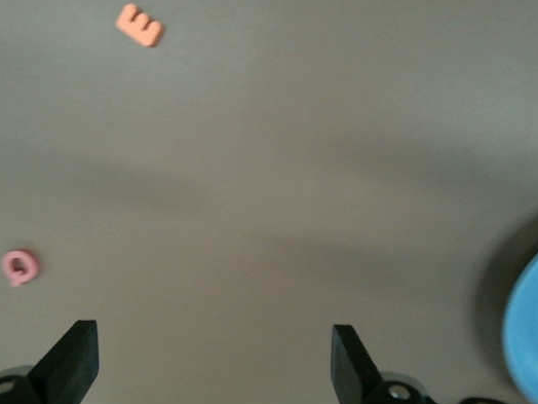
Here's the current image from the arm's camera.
Prompt: Which side would I find the blue plate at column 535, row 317 on relative to my fingers, left or right?
Response: Right

Prompt: How much reach is still needed along the approach axis to get level with the blue plate, in inches? Round it. Say it as you would aloud.
Response: Six inches

